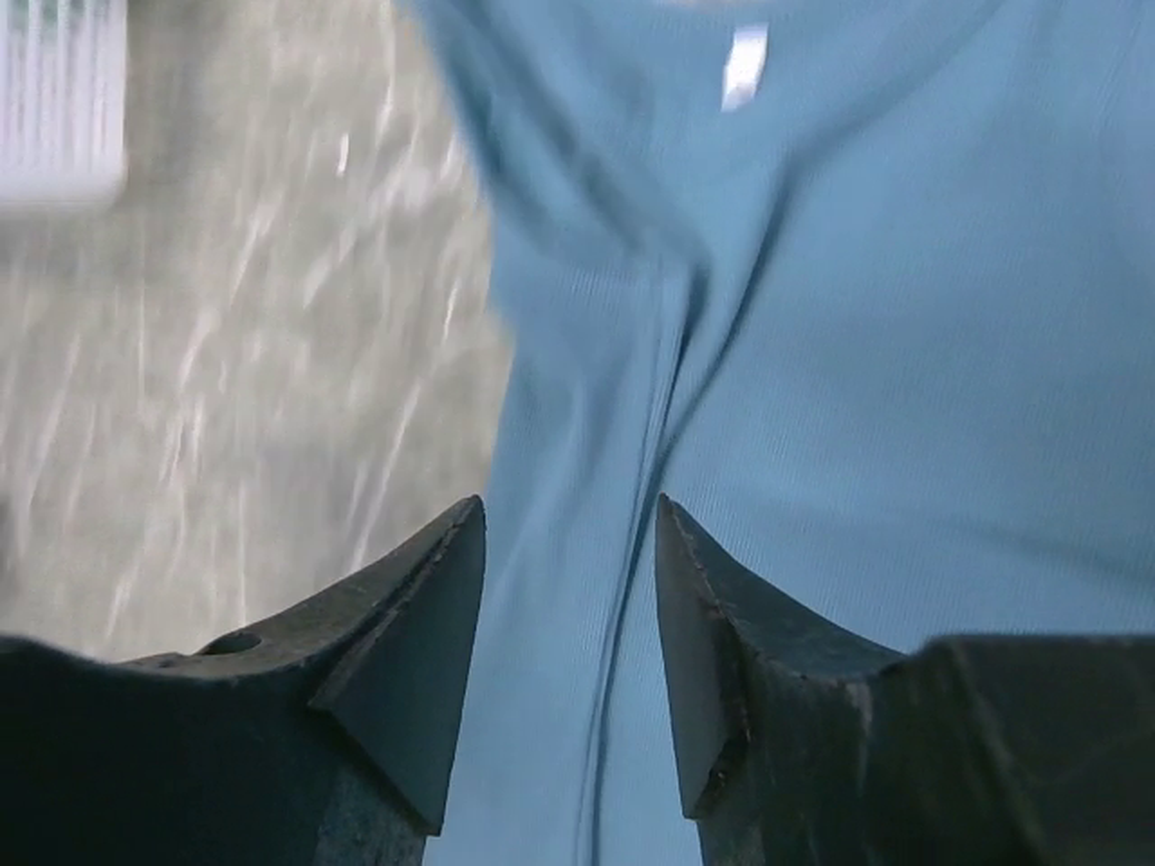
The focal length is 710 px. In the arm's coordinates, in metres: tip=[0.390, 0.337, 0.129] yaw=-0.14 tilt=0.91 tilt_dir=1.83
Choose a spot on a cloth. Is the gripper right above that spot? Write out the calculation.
Cloth: pixel (840, 311)
Going straight down, the gripper lands at: (725, 465)
Offset right in the picture ≈ 0.038 m
Offset up in the picture ≈ 0.052 m
Picture right, in the arm's axes = (cos(yaw), sin(yaw)) = (cos(-0.14), sin(-0.14)) = (0.990, -0.140)
Picture up, in the arm's axes = (-sin(yaw), cos(yaw)) = (0.140, 0.990)
Move = offset right * picture right + offset up * picture up = 0.038 * (0.990, -0.140) + 0.052 * (0.140, 0.990) = (0.045, 0.046) m
Target = tip + move = (0.390, 0.337) + (0.045, 0.046) = (0.435, 0.383) m
Distance to move = sqrt(0.045^2 + 0.046^2) = 0.064 m
Lined up (within 0.02 m)? 0.064 >= 0.02, so no
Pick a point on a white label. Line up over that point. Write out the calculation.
White label: pixel (748, 53)
Going straight down, the gripper lands at: (725, 465)
Offset right in the picture ≈ 0.008 m
Offset up in the picture ≈ 0.138 m
Picture right, in the arm's axes = (cos(yaw), sin(yaw)) = (cos(-0.14), sin(-0.14)) = (0.990, -0.140)
Picture up, in the arm's axes = (-sin(yaw), cos(yaw)) = (0.140, 0.990)
Move = offset right * picture right + offset up * picture up = 0.008 * (0.990, -0.140) + 0.138 * (0.140, 0.990) = (0.027, 0.136) m
Target = tip + move = (0.390, 0.337) + (0.027, 0.136) = (0.417, 0.473) m
Distance to move = sqrt(0.027^2 + 0.136^2) = 0.139 m
Lined up to begin with (within 0.02 m)? 0.139 >= 0.02, so no
